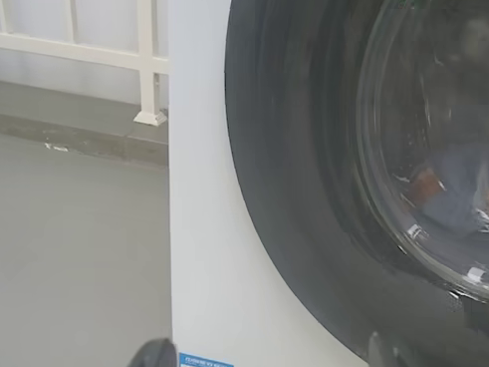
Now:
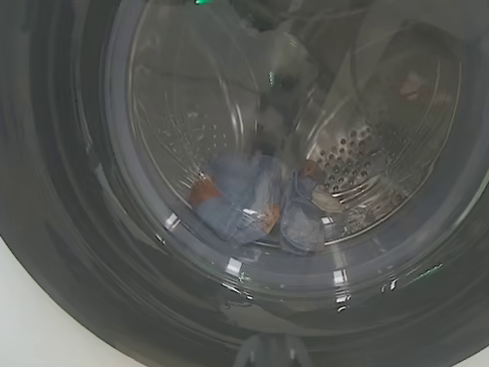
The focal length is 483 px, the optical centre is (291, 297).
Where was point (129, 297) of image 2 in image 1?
[380, 297]
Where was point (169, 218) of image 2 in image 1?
[411, 229]
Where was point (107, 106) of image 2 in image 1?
[351, 128]
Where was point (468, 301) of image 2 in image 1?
out of view
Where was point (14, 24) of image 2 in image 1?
[282, 75]
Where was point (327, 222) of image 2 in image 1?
out of view
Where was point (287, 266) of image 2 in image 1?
out of view
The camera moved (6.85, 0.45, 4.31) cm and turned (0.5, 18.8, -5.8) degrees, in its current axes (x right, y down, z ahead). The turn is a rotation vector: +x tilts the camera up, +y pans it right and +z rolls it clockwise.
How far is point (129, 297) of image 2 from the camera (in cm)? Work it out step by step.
Same point in image 1: (380, 297)
Lens distortion: small
Without the rotation = (380, 297) rotated by (-0.5, -18.8, 5.8) degrees = (220, 302)
Disparity in x = 220 - 129 = 91 px
Pixels from centre = 220 - 291 = -71 px
Depth = (focal length · move right - pixels from centre · move ahead) / disparity = (483 · 6.85 - (-71) · 4.31) / 91 = (3308.55 - (-306.01)) / 91 = 3614.56 / 91 = 39.7 cm
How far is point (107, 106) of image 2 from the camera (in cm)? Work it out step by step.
Same point in image 1: (351, 128)
Lens distortion: small
Without the rotation = (351, 128) rotated by (-0.5, -18.8, 5.8) degrees = (208, 130)
Disparity in x = 208 - 107 = 101 px
Pixels from centre = 208 - 291 = -83 px
Depth = (focal length · move right - pixels from centre · move ahead) / disparity = (483 · 6.85 - (-83) · 4.31) / 101 = (3308.55 - (-357.73)) / 101 = 3666.28 / 101 = 36.3 cm
